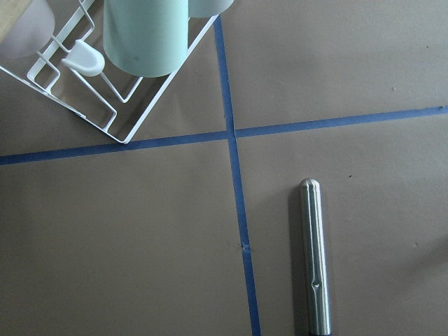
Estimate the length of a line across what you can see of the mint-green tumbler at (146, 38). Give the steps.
Physical span ≈ 6.9 cm
Edge pixels: (103, 38), (187, 38)
Span in pixels = 187 - 103 = 84 px
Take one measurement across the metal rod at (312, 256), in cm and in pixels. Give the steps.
Physical span ≈ 2.2 cm
Edge pixels: (305, 257), (325, 256)
Span in pixels = sqrt((325 - 305)^2 + (257 - 256)^2) = 20 px
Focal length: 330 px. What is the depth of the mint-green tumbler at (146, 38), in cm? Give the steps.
Depth = focal length * physical span / span in pixels = 330 * 6.9 / 84 = 27.1 cm
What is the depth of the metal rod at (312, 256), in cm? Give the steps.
Depth = focal length * physical span / span in pixels = 330 * 2.2 / 20 = 36.3 cm
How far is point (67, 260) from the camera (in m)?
0.364
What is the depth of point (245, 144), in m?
0.383
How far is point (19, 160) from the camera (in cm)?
36.6
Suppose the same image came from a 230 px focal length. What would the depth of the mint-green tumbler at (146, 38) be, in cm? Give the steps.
Depth = focal length * physical span / span in pixels = 230 * 6.9 / 84 = 18.9 cm
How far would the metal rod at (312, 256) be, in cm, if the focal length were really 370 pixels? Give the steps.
Depth = focal length * physical span / span in pixels = 370 * 2.2 / 20 = 40.7 cm
